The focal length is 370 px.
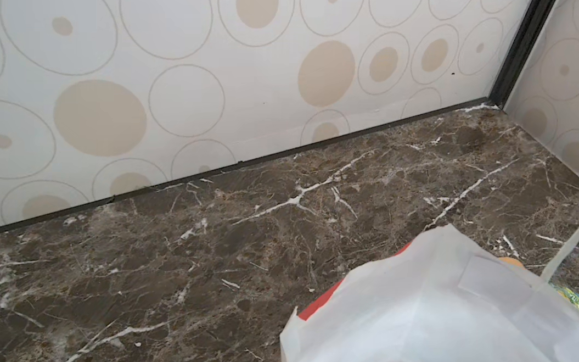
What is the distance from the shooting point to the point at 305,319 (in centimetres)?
18.2

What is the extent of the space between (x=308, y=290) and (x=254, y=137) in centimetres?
28.3

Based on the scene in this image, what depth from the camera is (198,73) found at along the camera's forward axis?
55.6cm

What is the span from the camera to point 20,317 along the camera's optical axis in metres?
0.45

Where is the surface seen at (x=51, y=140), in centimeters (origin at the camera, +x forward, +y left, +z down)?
(53.3, 30.2, -4.3)

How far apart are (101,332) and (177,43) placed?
0.34 m

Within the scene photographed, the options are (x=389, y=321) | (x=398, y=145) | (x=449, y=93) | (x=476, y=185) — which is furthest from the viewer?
(x=449, y=93)

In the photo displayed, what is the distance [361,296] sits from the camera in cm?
22.1

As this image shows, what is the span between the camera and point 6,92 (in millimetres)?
485

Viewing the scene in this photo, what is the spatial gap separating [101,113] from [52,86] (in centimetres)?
5.7

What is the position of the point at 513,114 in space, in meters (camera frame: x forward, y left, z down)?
(0.801, -0.510, -0.139)

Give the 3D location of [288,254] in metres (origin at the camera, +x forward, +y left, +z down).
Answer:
(0.504, -0.001, 0.096)

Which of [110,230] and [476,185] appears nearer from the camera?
[110,230]

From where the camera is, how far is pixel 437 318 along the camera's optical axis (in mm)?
277

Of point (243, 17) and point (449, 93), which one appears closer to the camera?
point (243, 17)

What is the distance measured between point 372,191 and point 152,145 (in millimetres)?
339

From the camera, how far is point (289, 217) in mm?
548

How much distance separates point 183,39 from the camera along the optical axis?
523mm

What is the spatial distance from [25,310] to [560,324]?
536mm

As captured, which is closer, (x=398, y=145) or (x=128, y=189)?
(x=128, y=189)

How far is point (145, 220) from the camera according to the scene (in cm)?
54.7

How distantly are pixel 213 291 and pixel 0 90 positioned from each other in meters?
0.32

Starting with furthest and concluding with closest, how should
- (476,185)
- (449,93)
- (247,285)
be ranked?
(449,93), (476,185), (247,285)
